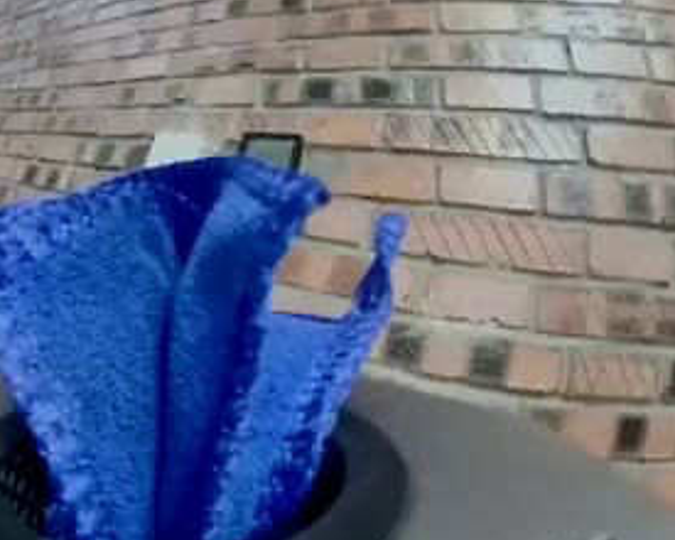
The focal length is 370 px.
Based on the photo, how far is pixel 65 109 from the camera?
564 millimetres

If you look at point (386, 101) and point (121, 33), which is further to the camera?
point (121, 33)

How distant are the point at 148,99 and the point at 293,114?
0.275 meters

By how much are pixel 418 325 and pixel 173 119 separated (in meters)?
0.463

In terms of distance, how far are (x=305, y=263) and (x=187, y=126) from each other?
288 mm

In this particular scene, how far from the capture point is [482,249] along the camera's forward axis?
1.434ft

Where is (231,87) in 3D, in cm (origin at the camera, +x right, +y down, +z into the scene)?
(-15.0, -27.9, 50.8)

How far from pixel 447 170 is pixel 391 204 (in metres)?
0.078

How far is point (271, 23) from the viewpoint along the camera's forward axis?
1.668ft

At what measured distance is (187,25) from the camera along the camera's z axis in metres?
0.535

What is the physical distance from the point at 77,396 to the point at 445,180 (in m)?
0.446

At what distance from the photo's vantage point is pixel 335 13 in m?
0.492

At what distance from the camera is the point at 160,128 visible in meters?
0.521

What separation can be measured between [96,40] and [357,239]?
0.697m

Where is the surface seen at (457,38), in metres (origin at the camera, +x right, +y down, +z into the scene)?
(0.183, -0.296, 0.460)

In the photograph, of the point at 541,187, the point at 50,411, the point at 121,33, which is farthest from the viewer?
the point at 121,33

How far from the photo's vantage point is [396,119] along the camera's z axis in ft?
1.529

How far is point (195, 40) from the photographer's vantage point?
529 mm

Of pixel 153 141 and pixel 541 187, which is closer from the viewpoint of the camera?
pixel 541 187

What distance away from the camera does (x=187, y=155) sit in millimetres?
500

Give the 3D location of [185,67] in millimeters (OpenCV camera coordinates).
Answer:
(-242, -341, 526)

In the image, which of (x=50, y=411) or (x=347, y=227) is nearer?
(x=50, y=411)

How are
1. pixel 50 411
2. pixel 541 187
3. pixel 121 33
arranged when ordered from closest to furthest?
pixel 50 411
pixel 541 187
pixel 121 33
